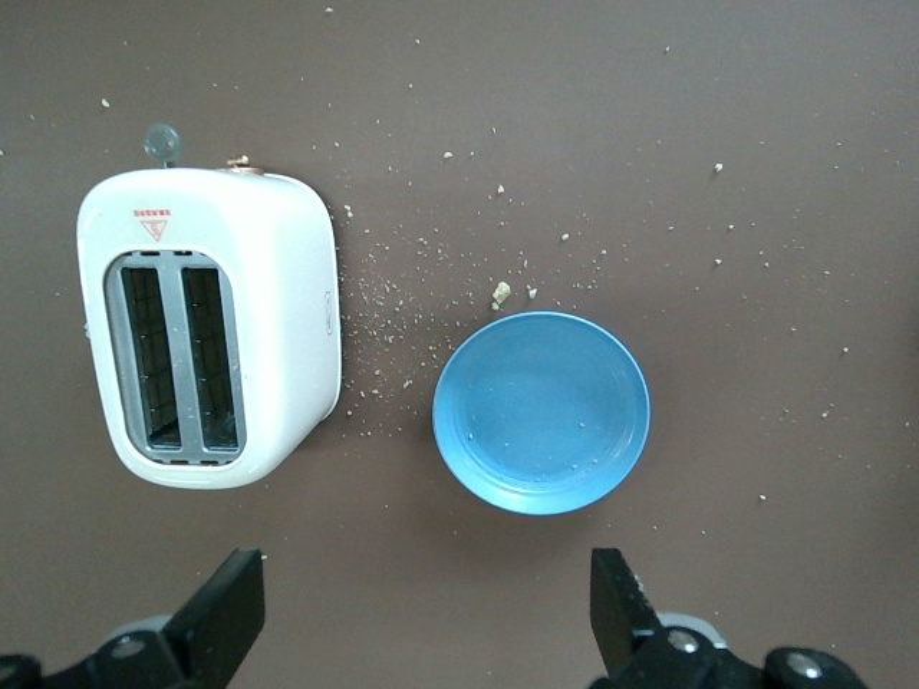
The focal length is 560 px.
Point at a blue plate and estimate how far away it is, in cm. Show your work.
Pixel: (540, 398)
Edges: (434, 412), (649, 412)
Span in the image = 649 − 434 = 215 px
True span ≈ 19.6 cm
Distance from the camera = focal length × true span / span in the image = 560 × 19.6 / 215 = 51.1 cm
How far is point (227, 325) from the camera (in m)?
0.362
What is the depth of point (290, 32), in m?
0.464
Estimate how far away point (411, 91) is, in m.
0.470
